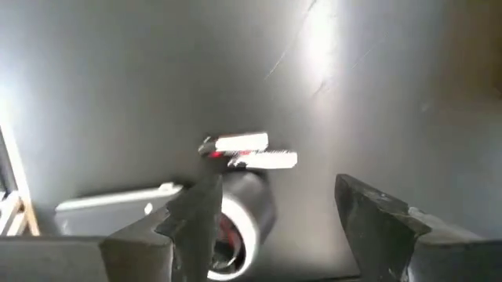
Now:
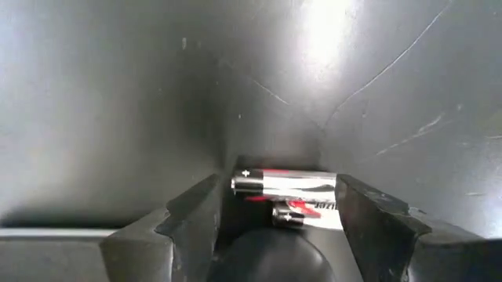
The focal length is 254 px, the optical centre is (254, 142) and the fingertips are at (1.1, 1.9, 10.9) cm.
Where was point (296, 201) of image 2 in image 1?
[244, 152]
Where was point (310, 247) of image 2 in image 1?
[254, 179]
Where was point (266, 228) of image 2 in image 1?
[224, 172]
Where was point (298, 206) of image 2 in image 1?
[245, 155]
